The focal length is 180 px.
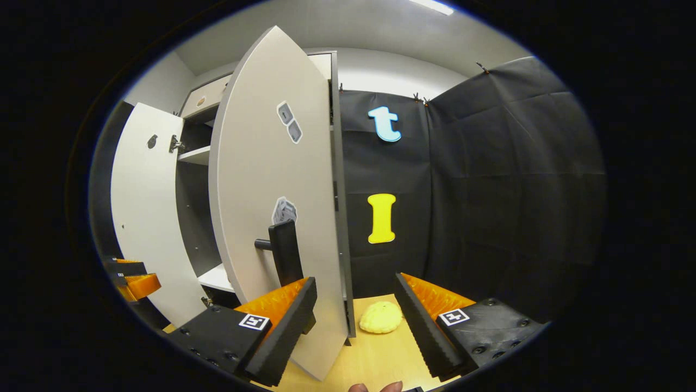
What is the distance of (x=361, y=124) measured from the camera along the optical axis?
39.76 inches

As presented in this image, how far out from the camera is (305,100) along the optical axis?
0.230 metres

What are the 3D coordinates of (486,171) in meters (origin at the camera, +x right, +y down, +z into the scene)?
(0.654, -0.153, 0.624)

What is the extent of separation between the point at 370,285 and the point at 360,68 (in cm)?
188.7

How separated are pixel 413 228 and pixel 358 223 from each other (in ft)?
1.240

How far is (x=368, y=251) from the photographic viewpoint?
1.037m

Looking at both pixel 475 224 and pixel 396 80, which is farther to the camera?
pixel 396 80

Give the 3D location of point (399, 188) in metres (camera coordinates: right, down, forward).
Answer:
(0.318, -0.083, 1.059)

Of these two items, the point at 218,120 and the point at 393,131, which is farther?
the point at 393,131

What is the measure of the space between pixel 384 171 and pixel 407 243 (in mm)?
555

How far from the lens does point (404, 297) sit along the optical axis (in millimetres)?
106

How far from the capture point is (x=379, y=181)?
3.405ft

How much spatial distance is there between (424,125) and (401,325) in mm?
1392

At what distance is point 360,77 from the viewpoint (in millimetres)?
1038

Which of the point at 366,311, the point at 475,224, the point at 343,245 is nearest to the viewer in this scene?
the point at 343,245

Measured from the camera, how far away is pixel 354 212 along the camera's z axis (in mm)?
1013

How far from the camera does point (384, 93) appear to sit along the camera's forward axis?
1050 mm

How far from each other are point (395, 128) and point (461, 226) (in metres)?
0.810

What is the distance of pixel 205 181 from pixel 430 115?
56.03 inches

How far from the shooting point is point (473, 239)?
707mm

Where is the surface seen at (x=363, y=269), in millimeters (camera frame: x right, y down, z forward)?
(90, 502, 1034)

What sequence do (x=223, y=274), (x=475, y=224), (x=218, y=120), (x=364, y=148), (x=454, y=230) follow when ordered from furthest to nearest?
(x=364, y=148)
(x=454, y=230)
(x=475, y=224)
(x=223, y=274)
(x=218, y=120)

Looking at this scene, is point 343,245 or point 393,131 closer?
point 343,245
